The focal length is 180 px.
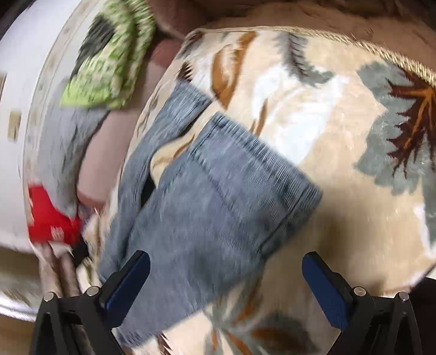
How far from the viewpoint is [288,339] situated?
96mm

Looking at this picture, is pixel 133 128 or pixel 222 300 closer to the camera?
pixel 222 300

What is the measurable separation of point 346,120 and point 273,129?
7.0 cm

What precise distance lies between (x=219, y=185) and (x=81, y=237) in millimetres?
1041

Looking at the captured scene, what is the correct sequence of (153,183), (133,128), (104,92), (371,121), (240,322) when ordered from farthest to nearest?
(133,128)
(104,92)
(153,183)
(240,322)
(371,121)

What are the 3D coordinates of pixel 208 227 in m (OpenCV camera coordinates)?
(-0.010, 0.049, 0.179)

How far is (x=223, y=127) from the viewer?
21.0 cm

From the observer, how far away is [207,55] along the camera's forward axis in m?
0.33

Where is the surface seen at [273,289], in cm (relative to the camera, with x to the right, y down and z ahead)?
(4.5, 9.0, 12.3)

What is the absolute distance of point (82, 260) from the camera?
0.71 metres

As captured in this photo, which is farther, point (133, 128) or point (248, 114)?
point (133, 128)

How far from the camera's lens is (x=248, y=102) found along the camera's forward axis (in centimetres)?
20.5

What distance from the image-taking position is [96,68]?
0.40 m

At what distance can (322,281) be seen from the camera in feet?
0.23

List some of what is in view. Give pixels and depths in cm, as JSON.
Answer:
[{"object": "pants", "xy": [209, 214], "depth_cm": 18.2}]

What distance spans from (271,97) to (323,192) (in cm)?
11.5

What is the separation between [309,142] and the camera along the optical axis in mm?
134

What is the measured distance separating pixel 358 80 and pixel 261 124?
0.362 ft
